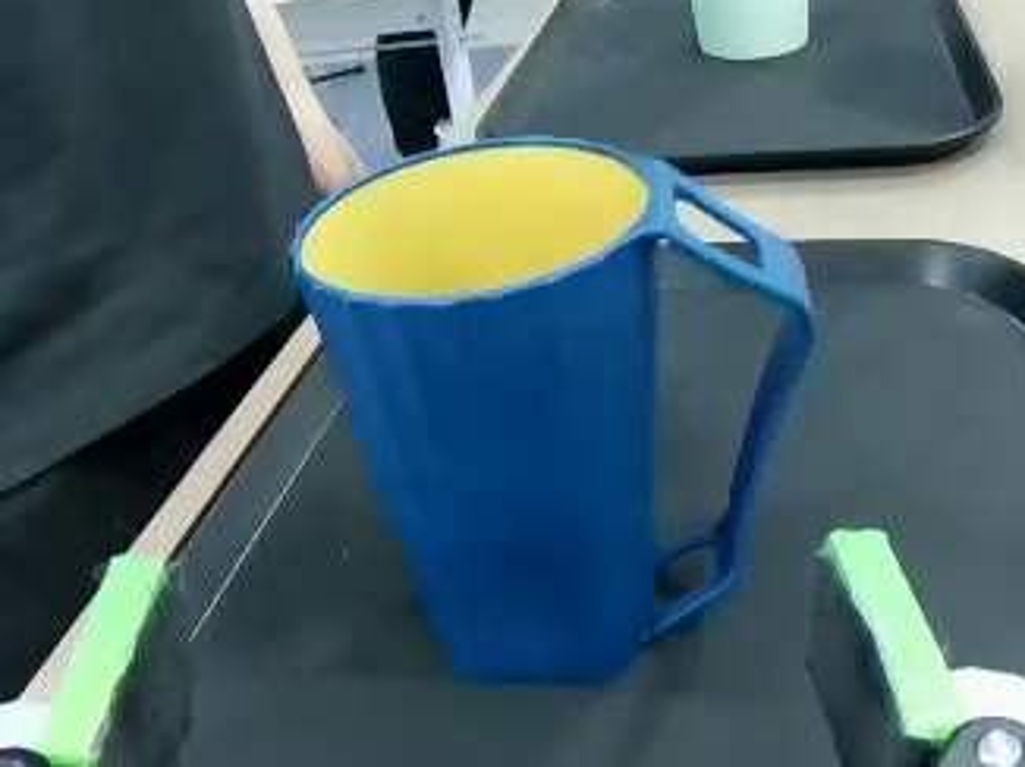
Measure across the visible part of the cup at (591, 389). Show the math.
True size ≈ 12.6 cm
Edges: (501, 141), (678, 625)
Size in pixels = √((678 − 501)² + (625 − 141)²) = 515 px
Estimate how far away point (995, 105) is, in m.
0.50
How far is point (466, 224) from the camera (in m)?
0.26
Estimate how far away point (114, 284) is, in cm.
45.3
